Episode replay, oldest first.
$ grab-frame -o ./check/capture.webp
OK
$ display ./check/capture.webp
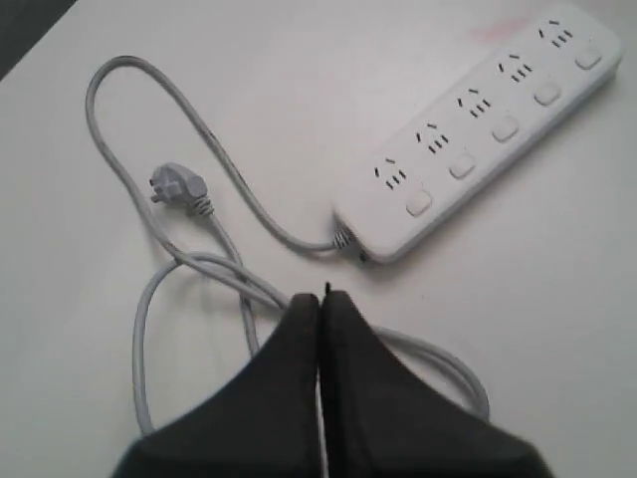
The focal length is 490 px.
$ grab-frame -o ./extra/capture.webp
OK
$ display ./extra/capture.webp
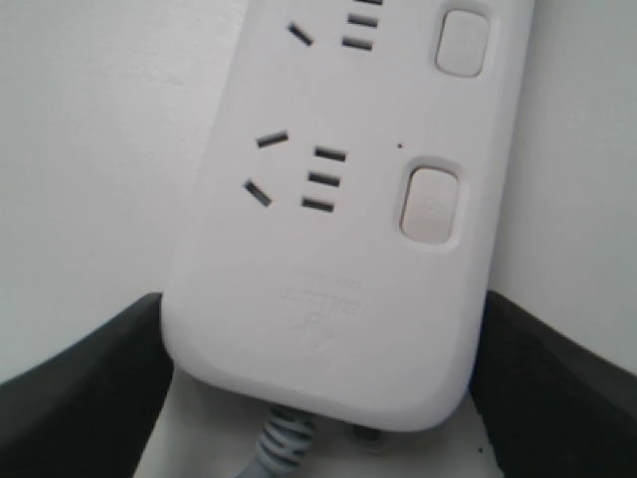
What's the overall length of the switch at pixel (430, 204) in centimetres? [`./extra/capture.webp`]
1.8 cm
